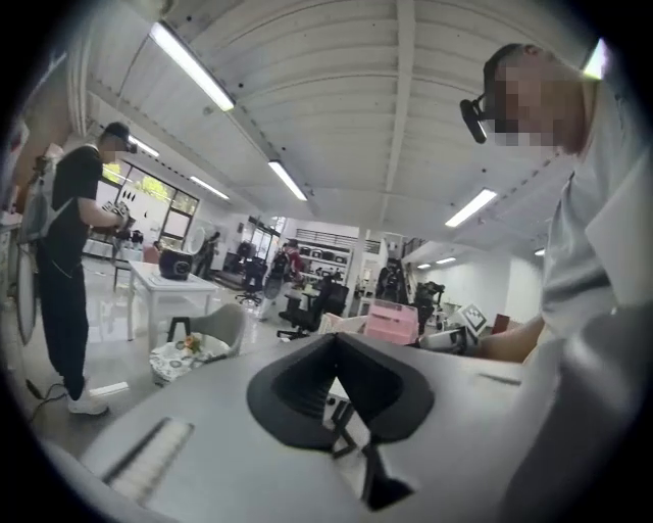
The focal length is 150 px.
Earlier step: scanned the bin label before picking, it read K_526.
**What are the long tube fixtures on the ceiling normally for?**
Lighting the room

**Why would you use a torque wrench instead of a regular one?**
It lets you tighten a fastener to a set torque so it isn't too loose or too tight.

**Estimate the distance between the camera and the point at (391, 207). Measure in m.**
3.22 m

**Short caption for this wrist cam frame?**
People in a bright white workshop

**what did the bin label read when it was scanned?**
The bin label read K_526.

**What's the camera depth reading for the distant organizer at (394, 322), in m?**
0.74 m

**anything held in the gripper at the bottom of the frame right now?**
Nothing clearly visible

